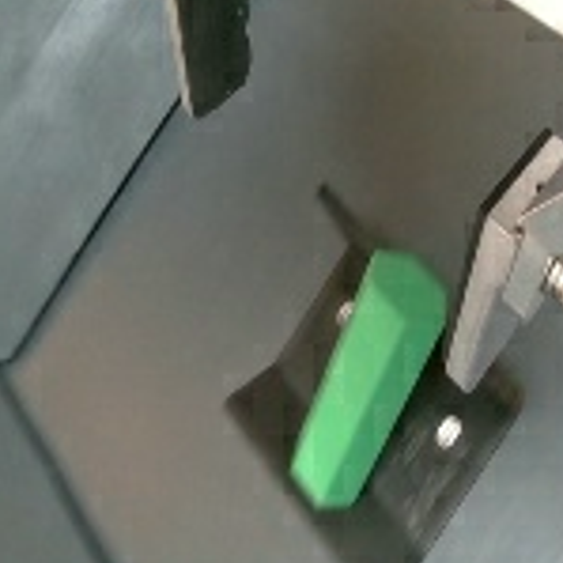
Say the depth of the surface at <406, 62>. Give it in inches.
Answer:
Close to 14.4 in.
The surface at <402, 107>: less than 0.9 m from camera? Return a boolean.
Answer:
true
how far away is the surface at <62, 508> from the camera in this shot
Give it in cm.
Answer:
38.9 cm, roughly.
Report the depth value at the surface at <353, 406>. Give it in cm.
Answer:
Roughly 27.2 cm from the viewpoint.
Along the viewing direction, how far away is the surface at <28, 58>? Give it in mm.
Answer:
It's about 391 mm away.
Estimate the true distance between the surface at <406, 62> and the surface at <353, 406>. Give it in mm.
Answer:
Around 178 mm, point to point.
